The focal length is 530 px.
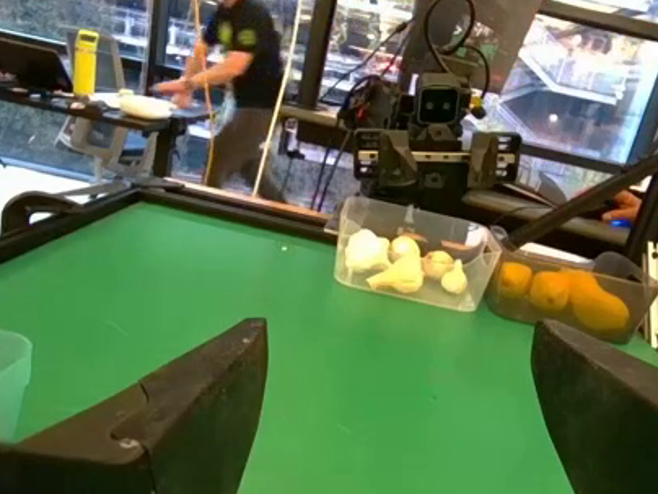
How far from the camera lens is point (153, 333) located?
44.9cm

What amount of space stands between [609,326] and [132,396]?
2.170 feet

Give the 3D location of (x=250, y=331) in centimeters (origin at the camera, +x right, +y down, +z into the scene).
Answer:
(-1.4, 1.5, 9.6)

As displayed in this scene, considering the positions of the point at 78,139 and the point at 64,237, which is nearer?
the point at 64,237

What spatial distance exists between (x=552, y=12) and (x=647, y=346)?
3.04 m

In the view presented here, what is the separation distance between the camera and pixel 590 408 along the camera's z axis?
3.34 inches

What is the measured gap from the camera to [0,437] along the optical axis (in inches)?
10.81

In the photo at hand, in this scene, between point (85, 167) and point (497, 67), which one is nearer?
point (497, 67)

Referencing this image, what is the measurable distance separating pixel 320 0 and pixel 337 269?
0.70 meters

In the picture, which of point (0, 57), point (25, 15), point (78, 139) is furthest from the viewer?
point (25, 15)

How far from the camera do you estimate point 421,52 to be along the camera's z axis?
3.450 feet

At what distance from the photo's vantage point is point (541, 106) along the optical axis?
3260 mm

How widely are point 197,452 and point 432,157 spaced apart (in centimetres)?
53.9

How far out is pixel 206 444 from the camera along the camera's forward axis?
0.226 feet

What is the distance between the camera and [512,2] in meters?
1.25

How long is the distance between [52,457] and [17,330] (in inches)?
17.24

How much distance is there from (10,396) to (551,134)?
3511 mm

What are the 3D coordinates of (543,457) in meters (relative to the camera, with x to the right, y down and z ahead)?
(0.161, 0.158, 0.385)

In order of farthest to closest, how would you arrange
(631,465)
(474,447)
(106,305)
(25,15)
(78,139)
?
(25,15) → (78,139) → (106,305) → (474,447) → (631,465)

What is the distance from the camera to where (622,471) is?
0.250 ft

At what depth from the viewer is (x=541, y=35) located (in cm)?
313.0

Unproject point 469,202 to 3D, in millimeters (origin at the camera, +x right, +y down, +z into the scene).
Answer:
(271, -85, 1002)

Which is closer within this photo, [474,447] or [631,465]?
[631,465]
